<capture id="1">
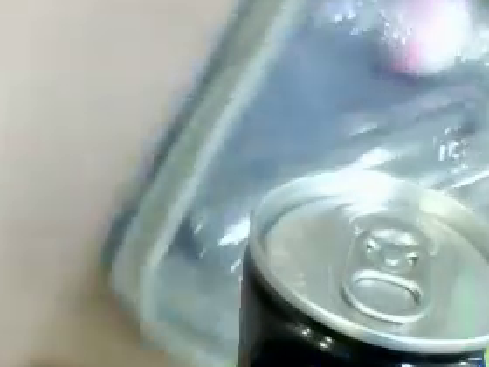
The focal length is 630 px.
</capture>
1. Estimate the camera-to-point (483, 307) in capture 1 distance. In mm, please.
Approx. 101mm.
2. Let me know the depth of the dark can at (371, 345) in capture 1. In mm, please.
Approx. 93mm.
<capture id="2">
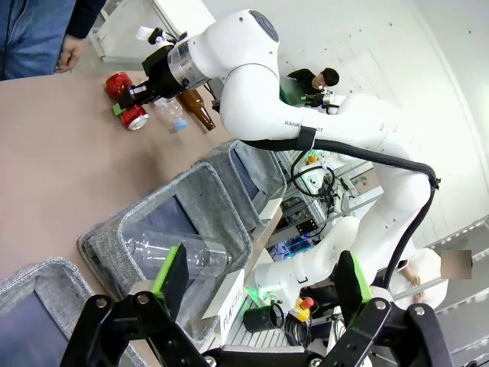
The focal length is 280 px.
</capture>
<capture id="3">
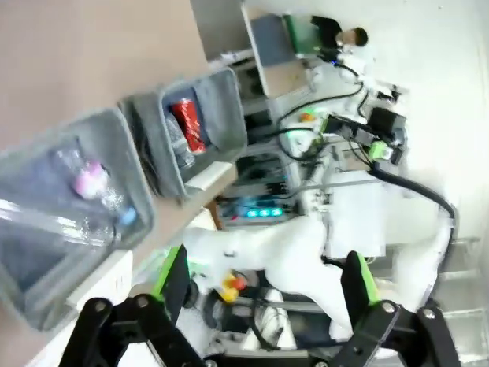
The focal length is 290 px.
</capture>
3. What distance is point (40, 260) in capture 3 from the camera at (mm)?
Approx. 339mm.
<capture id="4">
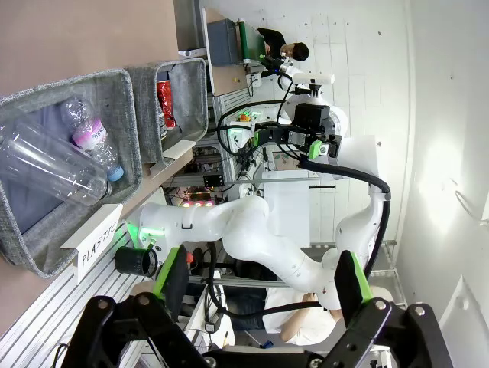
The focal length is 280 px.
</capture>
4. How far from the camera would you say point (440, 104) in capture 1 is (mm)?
Approx. 428mm.
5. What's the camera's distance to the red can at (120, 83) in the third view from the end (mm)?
Approx. 519mm.
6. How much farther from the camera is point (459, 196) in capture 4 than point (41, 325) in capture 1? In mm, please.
2086mm.
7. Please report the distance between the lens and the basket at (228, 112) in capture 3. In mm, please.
Approx. 724mm.
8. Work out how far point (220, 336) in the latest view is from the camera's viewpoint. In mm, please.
Approx. 1151mm.
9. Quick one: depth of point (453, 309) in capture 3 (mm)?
Approx. 2671mm.
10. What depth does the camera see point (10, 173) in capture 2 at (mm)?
Approx. 306mm.
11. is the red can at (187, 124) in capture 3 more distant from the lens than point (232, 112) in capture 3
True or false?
False.
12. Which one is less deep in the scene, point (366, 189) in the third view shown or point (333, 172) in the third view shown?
Point (366, 189) in the third view shown.
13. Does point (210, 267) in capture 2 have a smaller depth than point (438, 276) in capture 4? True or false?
True.
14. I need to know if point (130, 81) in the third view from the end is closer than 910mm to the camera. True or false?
True.
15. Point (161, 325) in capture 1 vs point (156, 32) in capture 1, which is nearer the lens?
Point (161, 325) in capture 1.
